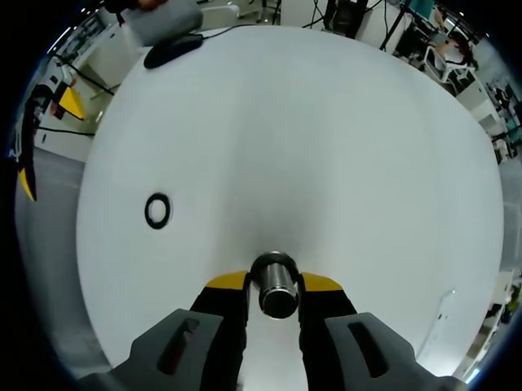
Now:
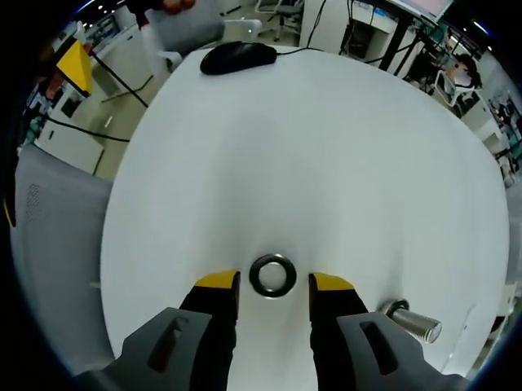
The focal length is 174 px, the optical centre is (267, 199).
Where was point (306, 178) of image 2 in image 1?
[196, 131]
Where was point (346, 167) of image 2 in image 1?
[234, 116]
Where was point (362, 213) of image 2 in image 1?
[245, 153]
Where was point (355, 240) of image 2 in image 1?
[234, 178]
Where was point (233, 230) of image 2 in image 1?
[145, 177]
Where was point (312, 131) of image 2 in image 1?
[212, 94]
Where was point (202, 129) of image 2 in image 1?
[139, 111]
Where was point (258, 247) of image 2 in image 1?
[157, 187]
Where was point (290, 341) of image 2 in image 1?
[183, 275]
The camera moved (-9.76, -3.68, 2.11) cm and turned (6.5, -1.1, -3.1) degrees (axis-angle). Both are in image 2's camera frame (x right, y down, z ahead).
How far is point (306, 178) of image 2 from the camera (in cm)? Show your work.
In image 1: (196, 131)
Lens distortion: too large to triangulate
Depth ~ 14.3 cm
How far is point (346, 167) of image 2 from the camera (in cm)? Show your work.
In image 1: (234, 116)
Lens distortion: too large to triangulate
Depth ~ 14.5 cm
